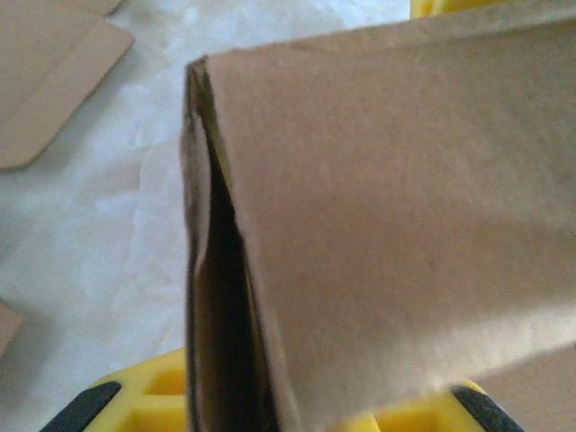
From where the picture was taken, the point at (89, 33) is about 25.6 centimetres away.
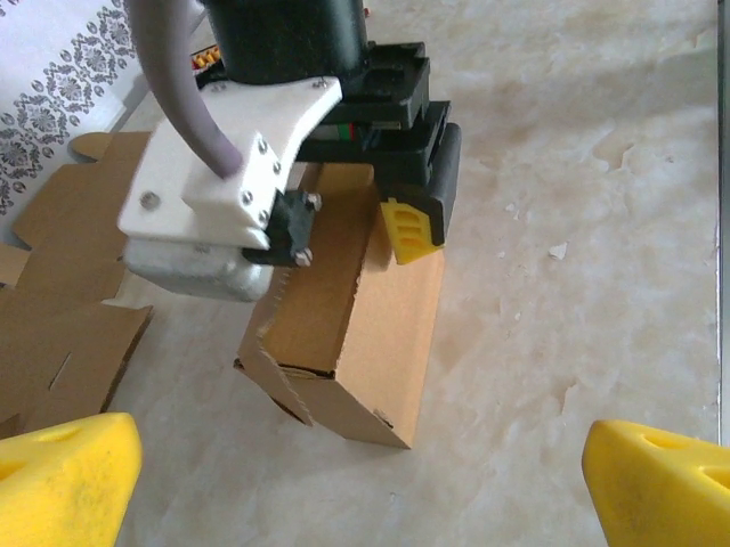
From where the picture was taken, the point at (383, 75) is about 16.6 centimetres away.
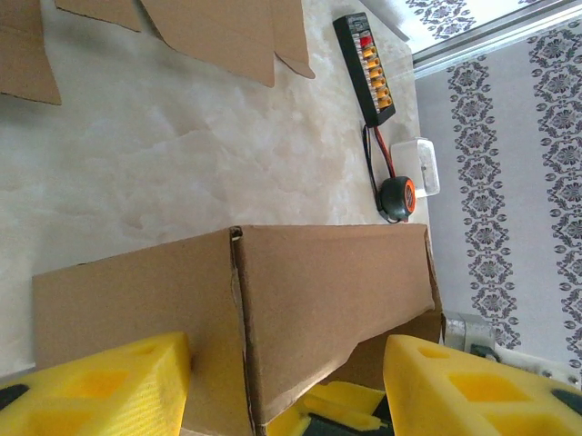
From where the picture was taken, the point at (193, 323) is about 9.6 centimetres away.
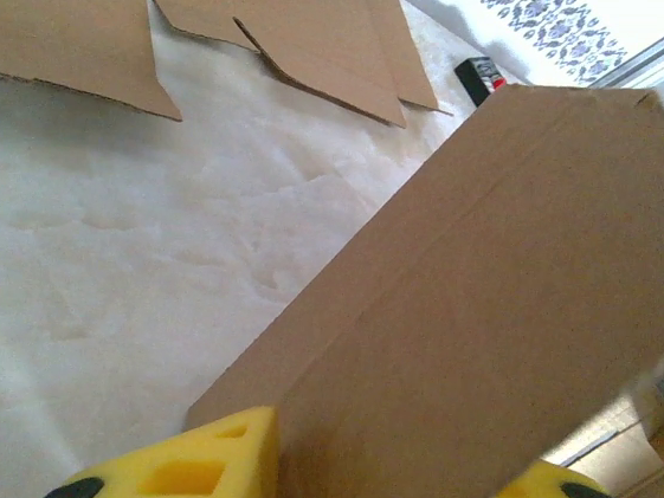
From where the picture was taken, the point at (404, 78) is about 39.5 centimetres away.
